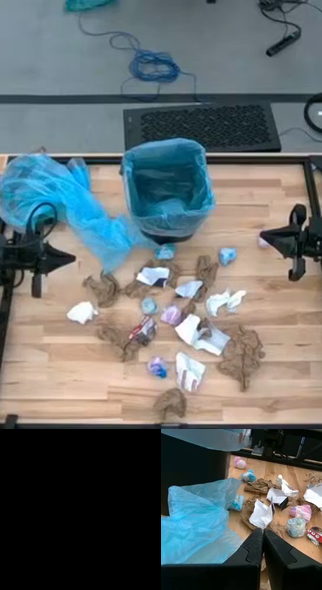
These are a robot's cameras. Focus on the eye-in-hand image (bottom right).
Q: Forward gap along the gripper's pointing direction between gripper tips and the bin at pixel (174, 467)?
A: 14.0 centimeters
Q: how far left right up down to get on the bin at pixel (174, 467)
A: Left 13.2 centimeters; up 4.3 centimeters
